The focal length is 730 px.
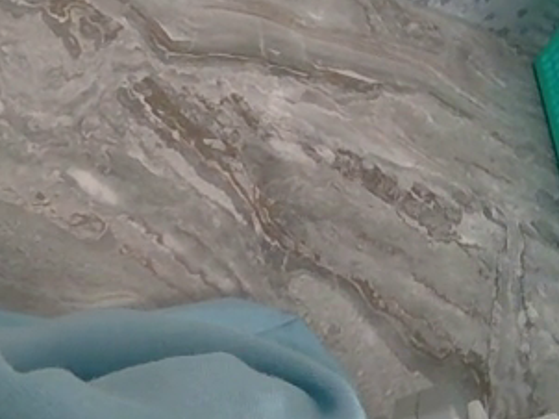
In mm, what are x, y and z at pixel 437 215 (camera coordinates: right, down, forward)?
(117, 4, 569)

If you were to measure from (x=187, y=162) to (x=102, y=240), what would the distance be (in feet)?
0.281

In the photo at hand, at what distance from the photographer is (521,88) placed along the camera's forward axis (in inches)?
28.73

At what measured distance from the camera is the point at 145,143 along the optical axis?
44.0 centimetres

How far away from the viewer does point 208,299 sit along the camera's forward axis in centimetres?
41.7

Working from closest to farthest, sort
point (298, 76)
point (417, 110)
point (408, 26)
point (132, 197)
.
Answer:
1. point (132, 197)
2. point (298, 76)
3. point (417, 110)
4. point (408, 26)

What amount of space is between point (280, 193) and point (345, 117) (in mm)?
107

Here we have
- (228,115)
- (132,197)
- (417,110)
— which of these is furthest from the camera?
(417,110)

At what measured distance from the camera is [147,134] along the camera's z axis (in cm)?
44.4

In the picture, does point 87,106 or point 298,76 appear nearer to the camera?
point 87,106

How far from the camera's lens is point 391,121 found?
59.1cm

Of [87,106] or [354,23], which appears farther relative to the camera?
[354,23]

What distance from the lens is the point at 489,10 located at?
2.489ft

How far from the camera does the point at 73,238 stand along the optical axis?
1.260 feet

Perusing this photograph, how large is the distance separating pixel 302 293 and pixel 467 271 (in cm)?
15.9

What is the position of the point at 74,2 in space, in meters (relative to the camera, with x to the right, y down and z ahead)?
(-0.134, -0.136, 0.459)

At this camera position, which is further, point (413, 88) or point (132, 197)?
point (413, 88)

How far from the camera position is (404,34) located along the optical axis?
661mm

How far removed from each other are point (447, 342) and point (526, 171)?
222 mm

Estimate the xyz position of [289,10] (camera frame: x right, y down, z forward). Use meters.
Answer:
(0.007, -0.160, 0.585)

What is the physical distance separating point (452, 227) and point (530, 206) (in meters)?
0.107

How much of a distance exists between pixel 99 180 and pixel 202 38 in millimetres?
156

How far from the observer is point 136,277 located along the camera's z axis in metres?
0.396
